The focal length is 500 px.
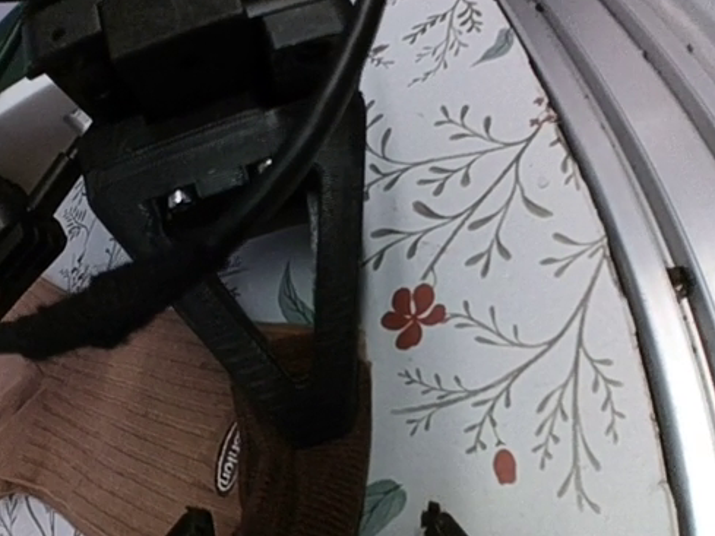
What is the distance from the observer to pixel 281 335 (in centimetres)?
14.3

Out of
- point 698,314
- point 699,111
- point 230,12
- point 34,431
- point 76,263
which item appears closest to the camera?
point 230,12

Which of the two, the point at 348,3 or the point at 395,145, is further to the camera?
the point at 395,145

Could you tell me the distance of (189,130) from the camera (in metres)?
0.10

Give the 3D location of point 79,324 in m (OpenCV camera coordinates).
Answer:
(-0.036, 0.007, 0.057)

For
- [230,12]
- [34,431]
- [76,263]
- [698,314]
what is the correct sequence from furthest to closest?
[76,263] > [34,431] > [698,314] > [230,12]

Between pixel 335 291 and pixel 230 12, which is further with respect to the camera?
pixel 335 291

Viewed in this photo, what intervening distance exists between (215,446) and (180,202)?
0.07 metres

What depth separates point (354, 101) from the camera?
0.10 m

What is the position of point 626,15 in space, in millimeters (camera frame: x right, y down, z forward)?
(112, -103, 167)

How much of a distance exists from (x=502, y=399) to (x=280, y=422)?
5.3 centimetres

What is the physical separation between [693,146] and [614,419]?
8.8cm

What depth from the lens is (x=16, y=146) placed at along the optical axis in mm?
109

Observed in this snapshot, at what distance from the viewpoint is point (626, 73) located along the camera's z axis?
0.498ft

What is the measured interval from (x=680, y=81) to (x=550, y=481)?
139 millimetres

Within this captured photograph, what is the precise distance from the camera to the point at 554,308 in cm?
12.2

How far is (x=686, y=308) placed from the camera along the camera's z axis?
0.358ft

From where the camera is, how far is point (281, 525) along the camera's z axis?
10.4 cm

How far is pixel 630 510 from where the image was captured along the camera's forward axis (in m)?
0.09

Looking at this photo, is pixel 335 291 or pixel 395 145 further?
pixel 395 145

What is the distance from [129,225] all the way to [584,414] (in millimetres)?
110

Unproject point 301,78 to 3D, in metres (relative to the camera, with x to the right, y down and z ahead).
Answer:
(-0.011, -0.038, 0.095)

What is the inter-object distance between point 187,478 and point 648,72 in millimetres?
203
